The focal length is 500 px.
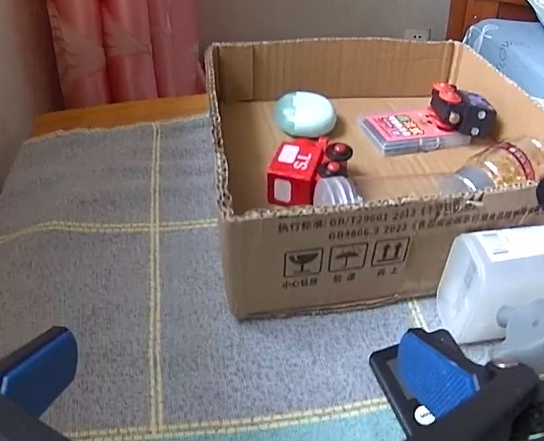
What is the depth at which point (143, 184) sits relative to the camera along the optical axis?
369 mm

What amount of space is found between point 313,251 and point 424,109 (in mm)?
239

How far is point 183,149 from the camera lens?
406 millimetres

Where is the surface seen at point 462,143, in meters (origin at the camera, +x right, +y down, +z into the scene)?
(0.160, -0.064, 0.390)

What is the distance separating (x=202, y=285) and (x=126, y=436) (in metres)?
0.11

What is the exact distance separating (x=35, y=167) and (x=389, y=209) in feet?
0.97

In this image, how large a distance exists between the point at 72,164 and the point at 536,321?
349mm

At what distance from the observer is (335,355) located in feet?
0.85

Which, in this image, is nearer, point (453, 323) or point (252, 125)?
point (453, 323)

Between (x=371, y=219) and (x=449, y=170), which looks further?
(x=449, y=170)

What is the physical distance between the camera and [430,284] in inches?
11.07

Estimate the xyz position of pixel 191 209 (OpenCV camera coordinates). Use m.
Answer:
(-0.058, -0.008, 0.353)

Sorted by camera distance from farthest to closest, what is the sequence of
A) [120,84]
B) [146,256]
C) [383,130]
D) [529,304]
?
[120,84] → [383,130] → [146,256] → [529,304]

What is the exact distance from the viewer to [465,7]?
1089 millimetres

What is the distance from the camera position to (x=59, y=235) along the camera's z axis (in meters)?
0.32

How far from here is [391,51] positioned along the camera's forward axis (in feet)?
1.44

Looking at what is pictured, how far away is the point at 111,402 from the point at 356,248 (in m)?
0.15

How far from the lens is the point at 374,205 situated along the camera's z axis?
0.23 meters

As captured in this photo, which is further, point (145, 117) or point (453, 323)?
point (145, 117)

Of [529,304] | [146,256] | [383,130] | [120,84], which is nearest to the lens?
[529,304]

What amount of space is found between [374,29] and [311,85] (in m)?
0.93

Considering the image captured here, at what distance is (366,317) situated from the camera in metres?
0.28

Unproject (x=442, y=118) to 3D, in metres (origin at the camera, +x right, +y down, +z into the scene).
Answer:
(0.140, -0.083, 0.384)
